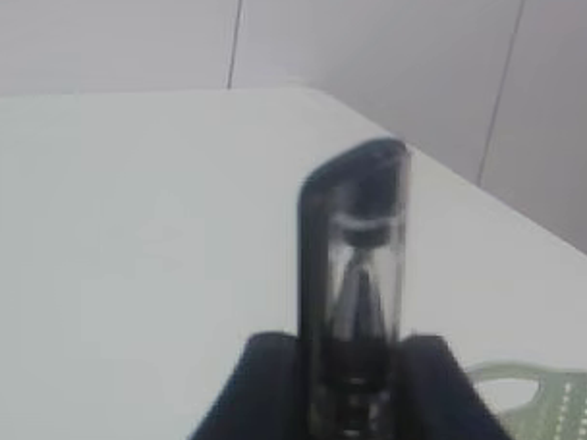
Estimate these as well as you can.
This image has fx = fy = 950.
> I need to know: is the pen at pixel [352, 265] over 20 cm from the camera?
nope
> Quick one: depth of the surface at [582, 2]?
112.9 cm
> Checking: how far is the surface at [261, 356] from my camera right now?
11.3 cm
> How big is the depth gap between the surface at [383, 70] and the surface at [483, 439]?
95.1 cm
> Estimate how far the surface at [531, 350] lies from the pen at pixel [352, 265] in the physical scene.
52.9 cm
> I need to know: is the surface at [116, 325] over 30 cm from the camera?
yep
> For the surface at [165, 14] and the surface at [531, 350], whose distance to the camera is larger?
the surface at [165, 14]
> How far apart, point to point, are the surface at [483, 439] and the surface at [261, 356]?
3.0 cm
